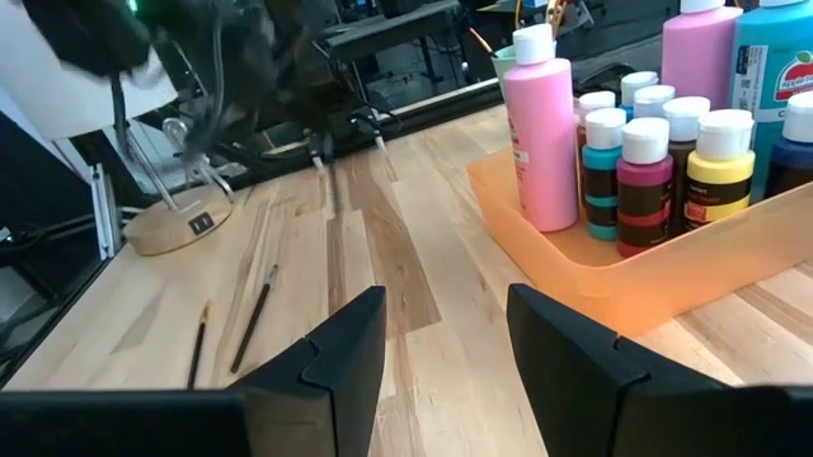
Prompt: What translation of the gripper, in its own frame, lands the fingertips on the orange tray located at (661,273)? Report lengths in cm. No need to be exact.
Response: 12 to the right, 5 down, 11 forward

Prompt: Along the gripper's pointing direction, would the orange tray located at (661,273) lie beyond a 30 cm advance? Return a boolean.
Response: False

